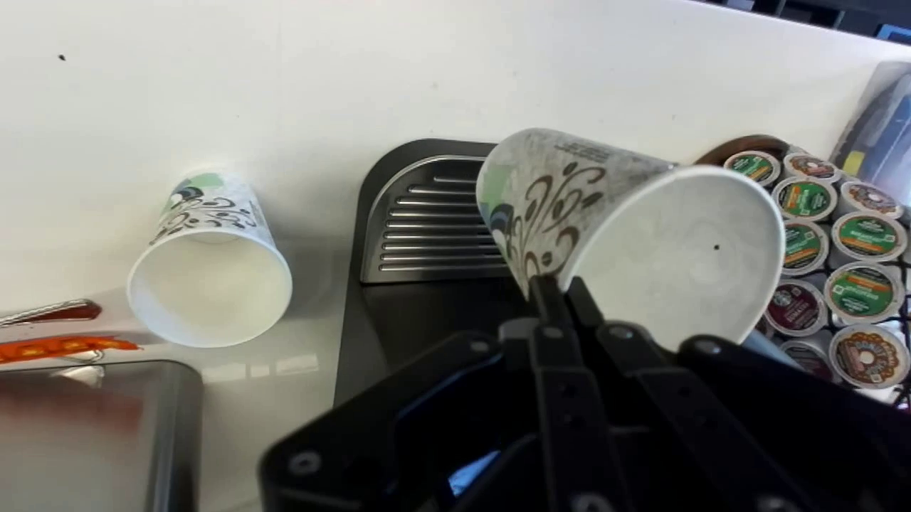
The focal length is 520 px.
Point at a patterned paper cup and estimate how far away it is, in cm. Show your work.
Position in the image: (210, 274)
Endpoints: (180, 343), (255, 198)
Apparent size = √((255 − 180)² + (343 − 198)²) = 163 px
Actual size ≈ 10.9 cm
Distance = focal length × actual size / apparent size = 520 × 10.9 / 163 = 34.8 cm
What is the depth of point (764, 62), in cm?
51.1
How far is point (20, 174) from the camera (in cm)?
34.3
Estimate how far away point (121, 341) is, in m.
0.42
